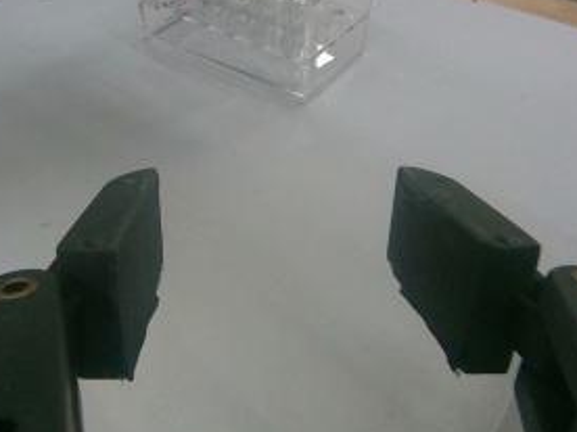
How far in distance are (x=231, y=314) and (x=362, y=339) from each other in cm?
5.8

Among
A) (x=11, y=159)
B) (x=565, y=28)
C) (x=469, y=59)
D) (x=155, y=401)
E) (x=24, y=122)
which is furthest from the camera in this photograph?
(x=565, y=28)

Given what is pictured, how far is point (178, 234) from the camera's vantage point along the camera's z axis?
0.229m

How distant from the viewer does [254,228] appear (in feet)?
0.770

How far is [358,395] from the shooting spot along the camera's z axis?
0.183 metres

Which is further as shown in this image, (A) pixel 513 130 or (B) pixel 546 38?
(B) pixel 546 38

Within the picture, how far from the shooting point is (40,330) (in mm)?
59

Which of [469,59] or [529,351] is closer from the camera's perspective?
[529,351]

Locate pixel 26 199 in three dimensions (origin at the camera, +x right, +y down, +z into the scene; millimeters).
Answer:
(-145, -9, 238)

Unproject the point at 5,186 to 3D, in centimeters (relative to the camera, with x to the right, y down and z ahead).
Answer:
(-16.1, -1.6, 24.3)

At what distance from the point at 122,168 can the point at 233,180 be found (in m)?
0.066

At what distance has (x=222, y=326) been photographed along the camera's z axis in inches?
7.80

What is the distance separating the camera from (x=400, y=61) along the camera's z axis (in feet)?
1.128

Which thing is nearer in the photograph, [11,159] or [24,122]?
[11,159]

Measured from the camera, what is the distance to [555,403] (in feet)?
0.230

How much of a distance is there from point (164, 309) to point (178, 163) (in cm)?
9.6

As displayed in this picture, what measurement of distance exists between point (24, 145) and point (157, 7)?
5.67 inches

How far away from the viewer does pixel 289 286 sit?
213 millimetres

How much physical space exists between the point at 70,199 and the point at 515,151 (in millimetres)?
260

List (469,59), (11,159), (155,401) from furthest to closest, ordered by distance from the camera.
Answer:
(469,59), (11,159), (155,401)

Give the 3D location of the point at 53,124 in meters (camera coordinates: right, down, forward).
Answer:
(-0.153, -0.060, 0.280)

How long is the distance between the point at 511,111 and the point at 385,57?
0.317 feet

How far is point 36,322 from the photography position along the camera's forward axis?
0.060 m
